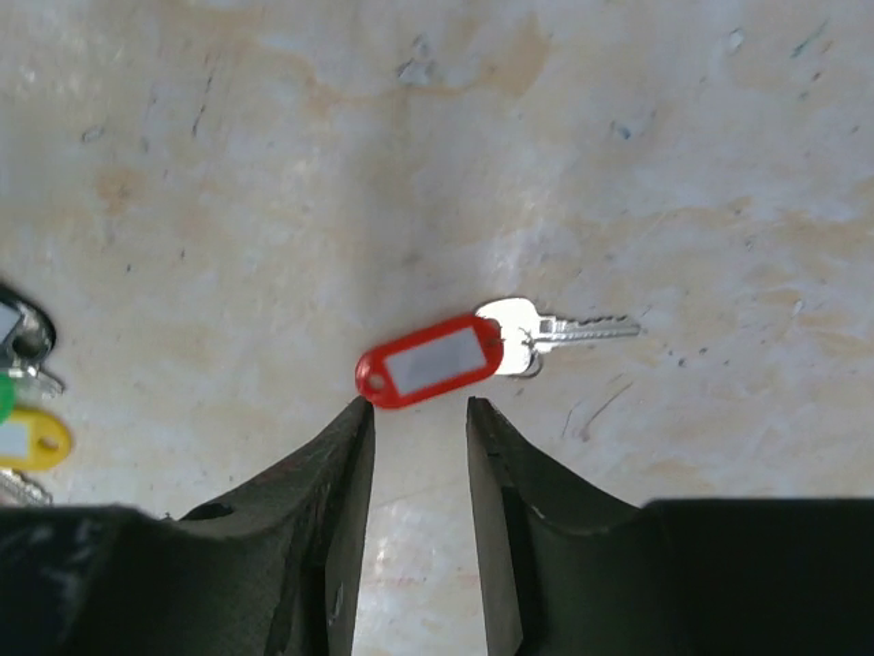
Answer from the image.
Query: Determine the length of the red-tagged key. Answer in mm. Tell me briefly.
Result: close to 48 mm
